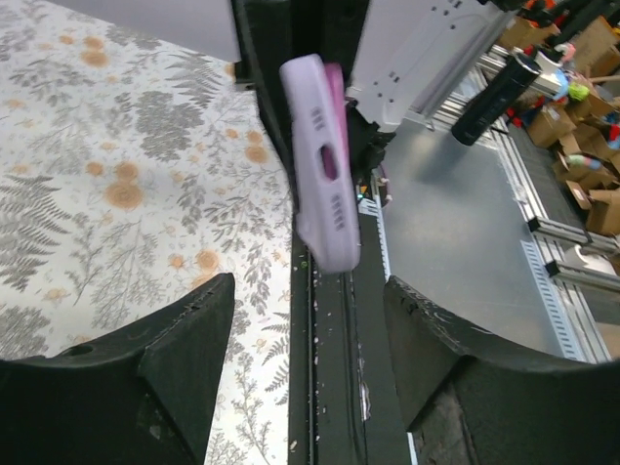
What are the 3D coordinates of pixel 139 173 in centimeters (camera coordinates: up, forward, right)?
(8.2, 53.0, -23.8)

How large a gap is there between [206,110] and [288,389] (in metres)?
0.47

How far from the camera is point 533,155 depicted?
2856 millimetres

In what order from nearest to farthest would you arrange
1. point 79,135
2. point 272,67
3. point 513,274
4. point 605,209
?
point 272,67
point 79,135
point 513,274
point 605,209

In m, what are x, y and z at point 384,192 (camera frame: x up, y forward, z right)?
(0.072, 0.693, 0.135)

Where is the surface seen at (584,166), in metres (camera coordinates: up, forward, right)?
(0.478, 2.726, 1.991)

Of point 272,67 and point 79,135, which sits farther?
point 79,135

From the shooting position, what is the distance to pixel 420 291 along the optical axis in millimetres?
601

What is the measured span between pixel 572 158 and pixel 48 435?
133.82 inches

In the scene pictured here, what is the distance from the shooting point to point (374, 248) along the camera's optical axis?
24.19 inches

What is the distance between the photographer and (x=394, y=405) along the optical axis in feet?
1.57

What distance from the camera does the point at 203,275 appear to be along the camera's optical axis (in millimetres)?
483

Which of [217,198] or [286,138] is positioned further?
[217,198]

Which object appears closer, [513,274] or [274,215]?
[274,215]

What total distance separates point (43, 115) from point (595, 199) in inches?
121.55

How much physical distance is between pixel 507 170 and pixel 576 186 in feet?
7.53

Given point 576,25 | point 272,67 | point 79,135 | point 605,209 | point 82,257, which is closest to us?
point 272,67

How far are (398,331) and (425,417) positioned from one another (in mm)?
32

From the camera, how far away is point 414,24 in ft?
2.49

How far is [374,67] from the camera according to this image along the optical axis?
0.84m

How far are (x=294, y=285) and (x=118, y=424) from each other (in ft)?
1.54

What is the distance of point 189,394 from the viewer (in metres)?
0.10

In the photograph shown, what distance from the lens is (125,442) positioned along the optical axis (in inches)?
2.65
